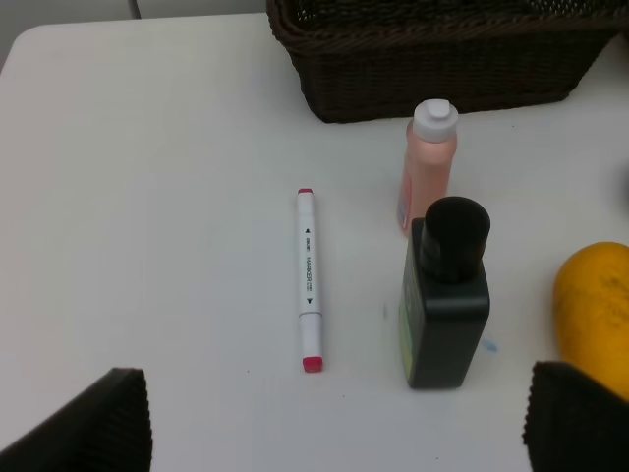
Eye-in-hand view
To aim at the dark basket @ (442,50), where should the TCP go, across and up or down? Measure in centimeters.
Answer:
Right by 9.4 cm and up by 2.9 cm.
Given the gripper's current pointing direction, how far ahead of the fingertips is the mango @ (595,306)? Measure in centimeters.
Answer:
20.8 cm.
Is the mango @ (595,306) rightward of where the gripper currently is? Reply YES or NO.
Answer:
YES.
whats the distance gripper tips -> the pink bottle @ (429,162)
Measure in centimeters.
Answer:
28.3 cm.
Quick check: fingertips to the dark basket @ (442,50), along the approach axis, how far? Measure in centimeters.
Answer:
38.0 cm.
How much do the fingers need to go left or right to get in line with the marker @ (310,280)? Measure in centimeters.
Answer:
Left by 0.9 cm.
